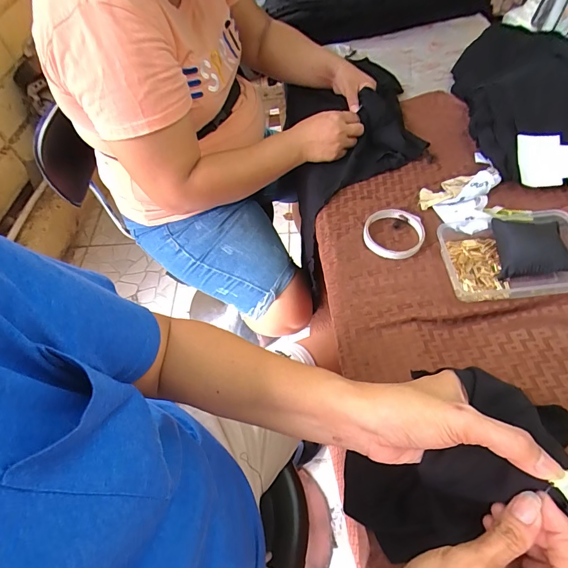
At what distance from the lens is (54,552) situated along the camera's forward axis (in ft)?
0.61

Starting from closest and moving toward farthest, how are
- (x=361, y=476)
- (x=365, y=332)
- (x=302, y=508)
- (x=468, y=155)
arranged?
(x=361, y=476)
(x=365, y=332)
(x=302, y=508)
(x=468, y=155)

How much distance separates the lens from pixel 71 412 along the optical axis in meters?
0.23

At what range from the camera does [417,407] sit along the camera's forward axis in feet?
0.74

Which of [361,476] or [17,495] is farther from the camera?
[361,476]

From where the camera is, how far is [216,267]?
722 mm

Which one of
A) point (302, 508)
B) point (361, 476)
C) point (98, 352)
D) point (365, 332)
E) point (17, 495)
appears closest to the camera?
point (17, 495)

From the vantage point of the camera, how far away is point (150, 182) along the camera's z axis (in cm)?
55.0

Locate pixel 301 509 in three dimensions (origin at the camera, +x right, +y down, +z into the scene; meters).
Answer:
(0.028, 0.351, 0.533)

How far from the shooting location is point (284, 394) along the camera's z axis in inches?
10.91

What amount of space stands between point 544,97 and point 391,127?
0.23 meters

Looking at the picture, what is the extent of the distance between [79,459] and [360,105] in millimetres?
660

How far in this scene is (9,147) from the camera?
1491 millimetres

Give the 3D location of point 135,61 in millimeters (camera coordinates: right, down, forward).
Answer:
(-180, -267, 466)

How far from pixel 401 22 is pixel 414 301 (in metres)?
0.83

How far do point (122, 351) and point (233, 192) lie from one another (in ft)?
1.24

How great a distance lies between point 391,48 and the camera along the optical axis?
87.4cm

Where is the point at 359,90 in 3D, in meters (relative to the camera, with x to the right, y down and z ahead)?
(0.137, -0.349, 0.685)

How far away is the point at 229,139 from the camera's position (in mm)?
661

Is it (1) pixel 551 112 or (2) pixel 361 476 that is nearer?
(2) pixel 361 476

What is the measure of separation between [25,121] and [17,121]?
30mm

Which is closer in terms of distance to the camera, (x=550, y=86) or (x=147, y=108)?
(x=147, y=108)

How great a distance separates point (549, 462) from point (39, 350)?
1.050 feet
